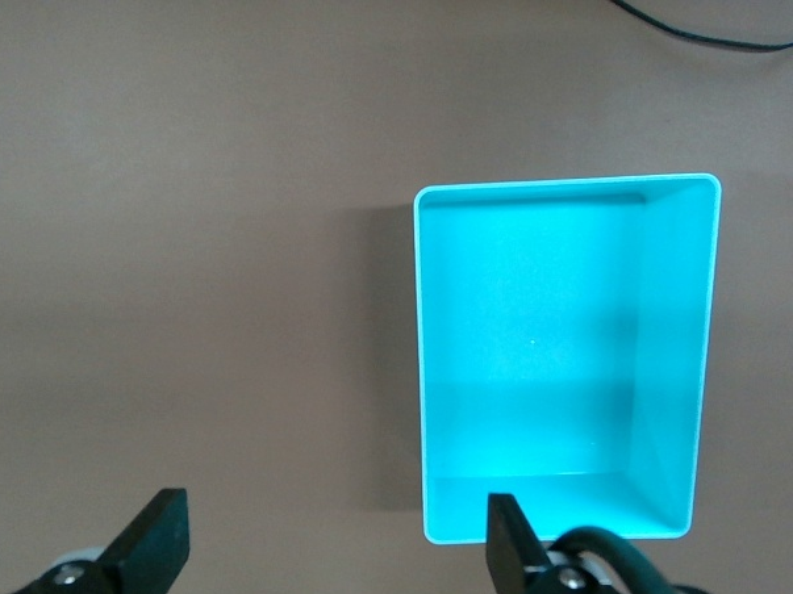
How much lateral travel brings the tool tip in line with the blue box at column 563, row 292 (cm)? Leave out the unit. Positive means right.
20.4
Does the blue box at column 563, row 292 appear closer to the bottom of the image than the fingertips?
no
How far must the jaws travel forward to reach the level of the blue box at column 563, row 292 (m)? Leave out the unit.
0.354
